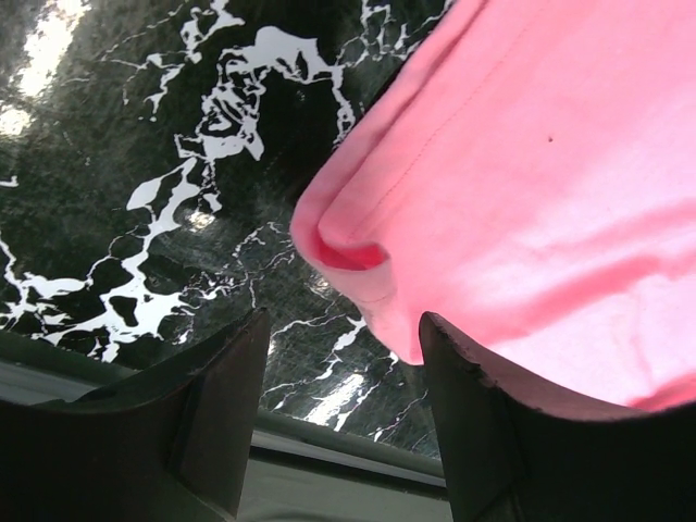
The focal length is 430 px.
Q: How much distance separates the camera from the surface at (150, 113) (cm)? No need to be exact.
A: 13
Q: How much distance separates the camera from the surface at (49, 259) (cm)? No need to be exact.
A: 15
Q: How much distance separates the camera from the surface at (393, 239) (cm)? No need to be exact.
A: 18
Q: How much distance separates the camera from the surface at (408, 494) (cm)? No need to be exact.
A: 34
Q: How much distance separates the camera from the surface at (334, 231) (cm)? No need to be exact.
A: 17
